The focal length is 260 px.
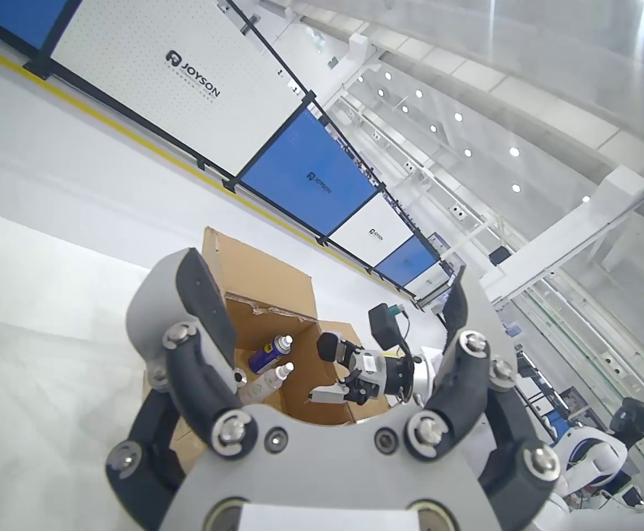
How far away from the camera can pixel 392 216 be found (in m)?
3.92

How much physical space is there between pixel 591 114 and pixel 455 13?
308.8 cm

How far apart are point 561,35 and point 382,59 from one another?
14.101ft

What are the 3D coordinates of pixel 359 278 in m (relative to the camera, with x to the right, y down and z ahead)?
(0.582, 0.192, 3.989)

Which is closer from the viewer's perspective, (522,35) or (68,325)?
(68,325)

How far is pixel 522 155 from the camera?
5.19m

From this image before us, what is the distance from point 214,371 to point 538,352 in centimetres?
895.5

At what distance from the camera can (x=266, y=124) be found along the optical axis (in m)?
2.38

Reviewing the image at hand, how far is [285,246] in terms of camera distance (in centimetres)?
272.8

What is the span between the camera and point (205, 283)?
0.10 metres

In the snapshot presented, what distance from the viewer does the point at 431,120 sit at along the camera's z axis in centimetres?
671.4

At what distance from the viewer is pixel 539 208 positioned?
19.078 ft

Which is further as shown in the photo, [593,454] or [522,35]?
[522,35]

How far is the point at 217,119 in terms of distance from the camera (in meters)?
2.20

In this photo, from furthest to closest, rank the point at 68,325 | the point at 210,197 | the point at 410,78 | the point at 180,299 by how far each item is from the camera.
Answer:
1. the point at 410,78
2. the point at 210,197
3. the point at 68,325
4. the point at 180,299

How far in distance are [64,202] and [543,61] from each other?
256.25 inches

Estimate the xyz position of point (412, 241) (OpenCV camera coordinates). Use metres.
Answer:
(1.550, -0.402, 4.429)

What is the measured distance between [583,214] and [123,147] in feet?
23.12

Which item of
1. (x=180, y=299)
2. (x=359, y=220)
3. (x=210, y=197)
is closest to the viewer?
(x=180, y=299)

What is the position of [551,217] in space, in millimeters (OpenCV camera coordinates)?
(5278, -1088, 5624)

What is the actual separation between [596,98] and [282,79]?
16.739ft

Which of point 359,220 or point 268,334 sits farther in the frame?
point 359,220

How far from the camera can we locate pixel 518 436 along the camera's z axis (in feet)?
0.21
